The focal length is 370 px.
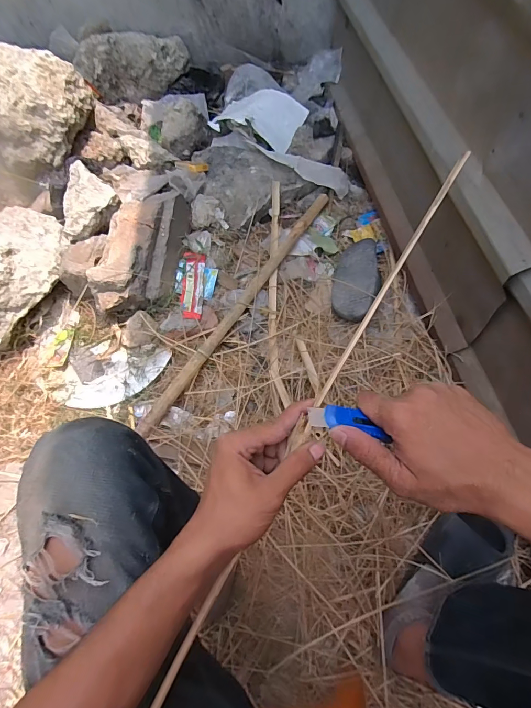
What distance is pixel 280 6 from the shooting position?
116.9 cm

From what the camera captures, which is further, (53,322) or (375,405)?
(53,322)

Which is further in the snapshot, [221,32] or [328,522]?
[221,32]

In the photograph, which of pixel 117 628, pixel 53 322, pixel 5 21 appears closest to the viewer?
pixel 117 628

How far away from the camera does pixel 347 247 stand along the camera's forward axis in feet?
3.421

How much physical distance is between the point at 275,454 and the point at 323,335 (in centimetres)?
58.9

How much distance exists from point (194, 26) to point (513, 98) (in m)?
1.107

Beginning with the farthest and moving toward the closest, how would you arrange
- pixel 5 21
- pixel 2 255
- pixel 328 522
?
pixel 5 21 → pixel 2 255 → pixel 328 522

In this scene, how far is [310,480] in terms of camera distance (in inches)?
29.19

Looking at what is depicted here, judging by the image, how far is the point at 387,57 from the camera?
901 millimetres

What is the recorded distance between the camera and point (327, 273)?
1.006 metres

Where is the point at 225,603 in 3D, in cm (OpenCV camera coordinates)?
(-7.6, 47.8, 70.8)

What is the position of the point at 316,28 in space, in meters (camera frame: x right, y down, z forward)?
(0.168, -1.071, 1.222)

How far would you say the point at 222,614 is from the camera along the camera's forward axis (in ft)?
2.295

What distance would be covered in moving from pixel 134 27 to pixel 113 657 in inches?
63.35

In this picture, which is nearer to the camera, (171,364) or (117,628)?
(117,628)

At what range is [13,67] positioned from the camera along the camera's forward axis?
0.958 meters

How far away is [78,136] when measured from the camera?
3.604ft

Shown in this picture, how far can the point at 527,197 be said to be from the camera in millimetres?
564

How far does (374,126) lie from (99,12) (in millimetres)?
922

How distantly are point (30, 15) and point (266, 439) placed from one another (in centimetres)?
149.7

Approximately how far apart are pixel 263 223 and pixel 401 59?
19.20 inches

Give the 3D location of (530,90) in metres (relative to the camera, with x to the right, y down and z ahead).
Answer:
(0.374, -0.372, 0.524)
